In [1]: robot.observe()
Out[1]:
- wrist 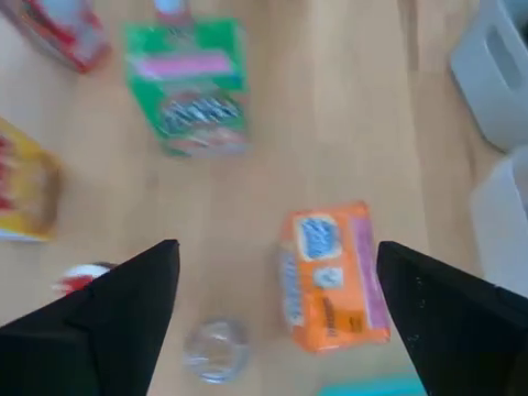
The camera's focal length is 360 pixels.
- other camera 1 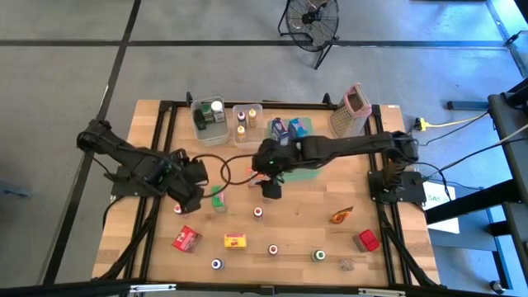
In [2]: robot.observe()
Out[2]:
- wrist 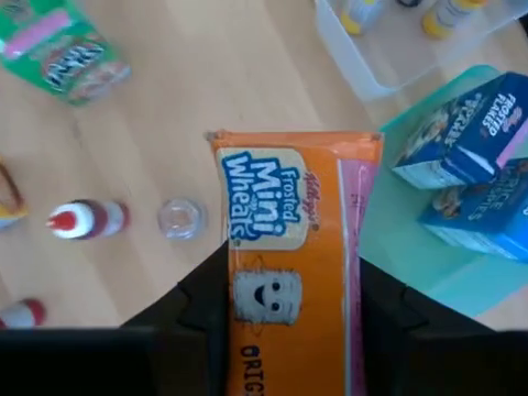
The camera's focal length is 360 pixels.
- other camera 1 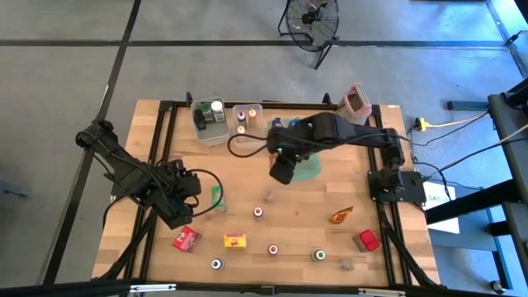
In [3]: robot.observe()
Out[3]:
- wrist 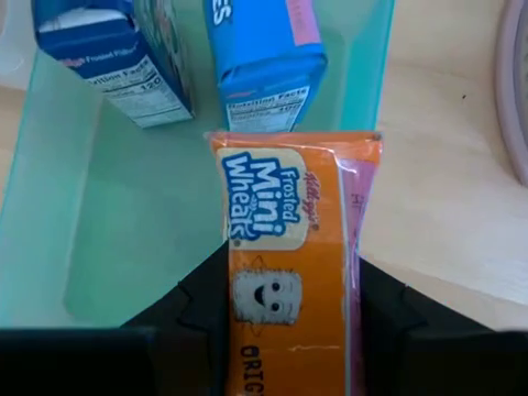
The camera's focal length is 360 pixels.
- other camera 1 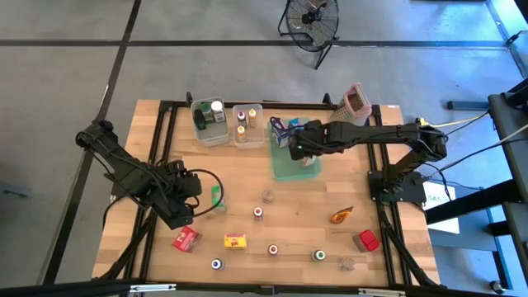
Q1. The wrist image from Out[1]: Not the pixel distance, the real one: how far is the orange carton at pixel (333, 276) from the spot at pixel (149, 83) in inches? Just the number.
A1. 6.1

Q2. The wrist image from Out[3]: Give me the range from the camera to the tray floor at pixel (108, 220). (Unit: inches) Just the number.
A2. 9.6

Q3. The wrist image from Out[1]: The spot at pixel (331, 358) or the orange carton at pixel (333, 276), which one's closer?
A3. orange carton at pixel (333, 276)

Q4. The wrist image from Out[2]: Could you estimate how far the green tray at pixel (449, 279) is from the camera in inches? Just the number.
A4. 15.1

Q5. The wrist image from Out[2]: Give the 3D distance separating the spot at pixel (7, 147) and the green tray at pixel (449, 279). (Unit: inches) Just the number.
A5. 19.3

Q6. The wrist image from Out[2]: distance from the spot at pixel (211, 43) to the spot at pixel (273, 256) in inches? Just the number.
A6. 14.0

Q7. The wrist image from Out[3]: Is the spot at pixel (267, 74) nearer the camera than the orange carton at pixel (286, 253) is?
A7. No

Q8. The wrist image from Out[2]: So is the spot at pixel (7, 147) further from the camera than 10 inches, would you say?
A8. Yes

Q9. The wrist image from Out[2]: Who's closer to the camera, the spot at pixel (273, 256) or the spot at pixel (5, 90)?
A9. spot at pixel (273, 256)

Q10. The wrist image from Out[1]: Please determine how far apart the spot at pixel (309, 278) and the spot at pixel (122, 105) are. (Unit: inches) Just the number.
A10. 10.3

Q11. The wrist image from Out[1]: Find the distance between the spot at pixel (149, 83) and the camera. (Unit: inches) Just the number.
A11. 8.4

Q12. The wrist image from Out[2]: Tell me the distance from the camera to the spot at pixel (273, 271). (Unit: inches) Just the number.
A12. 2.9

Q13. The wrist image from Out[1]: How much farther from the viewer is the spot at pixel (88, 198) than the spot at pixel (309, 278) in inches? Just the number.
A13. 5.3

